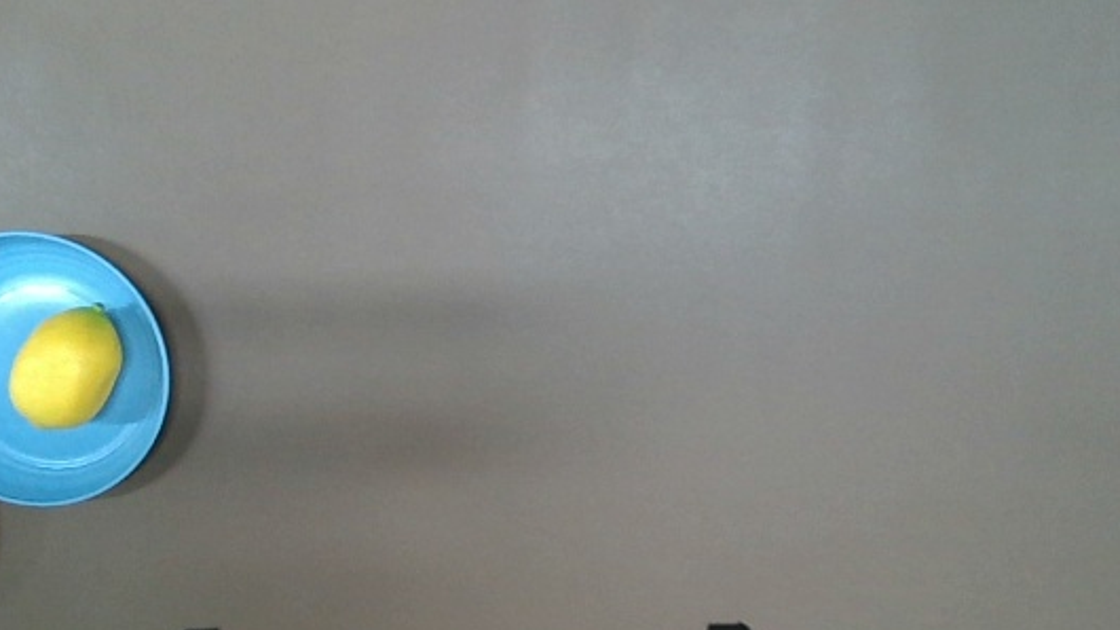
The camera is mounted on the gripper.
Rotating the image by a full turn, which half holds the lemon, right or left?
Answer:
Left.
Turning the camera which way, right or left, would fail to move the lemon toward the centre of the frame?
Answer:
Right.
